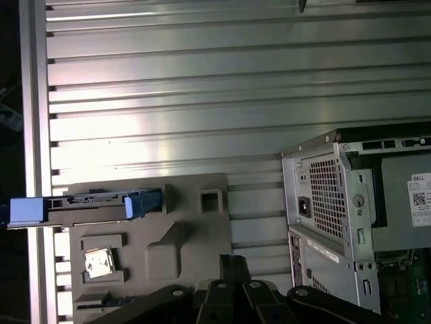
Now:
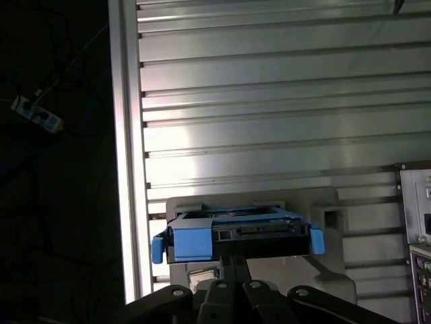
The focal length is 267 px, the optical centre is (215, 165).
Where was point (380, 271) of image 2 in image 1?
[266, 251]
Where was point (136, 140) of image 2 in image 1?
[42, 130]
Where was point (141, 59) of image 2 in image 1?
[48, 56]
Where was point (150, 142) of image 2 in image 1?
[56, 132]
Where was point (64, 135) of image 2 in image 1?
hidden
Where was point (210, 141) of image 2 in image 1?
[113, 131]
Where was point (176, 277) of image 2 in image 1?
[74, 256]
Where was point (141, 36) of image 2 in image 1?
[50, 35]
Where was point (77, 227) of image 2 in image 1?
hidden
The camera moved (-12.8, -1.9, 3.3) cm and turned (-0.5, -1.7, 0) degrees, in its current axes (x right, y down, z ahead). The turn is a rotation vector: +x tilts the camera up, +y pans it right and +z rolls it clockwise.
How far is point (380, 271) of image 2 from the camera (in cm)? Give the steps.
Match in image 1: (266, 251)
Lens distortion: small
Corrected for the turn = (266, 251) rotated by (0.5, 1.7, 0) degrees = (274, 249)
Disparity in x = 274 - 380 = -106 px
Pixels from centre = 274 - 215 = 59 px
Depth = (focal length * move right - pixels from centre * move ahead) / disparity = (267 * (-12.8) - 59 * 3.3) / (-106) = (-3417.6 - 194.7) / (-106) = -3612.3 / (-106) = 34.1 cm
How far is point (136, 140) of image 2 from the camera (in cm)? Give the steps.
Match in image 1: (42, 130)
Lens distortion: small
Corrected for the turn = (42, 130) rotated by (0.5, 1.7, 0) degrees = (53, 128)
Disparity in x = 53 - 136 = -83 px
Pixels from centre = 53 - 215 = -162 px
Depth = (focal length * move right - pixels from centre * move ahead) / disparity = (267 * (-12.8) - (-162) * 3.3) / (-83) = (-3417.6 - (-534.6)) / (-83) = -2883 / (-83) = 34.7 cm
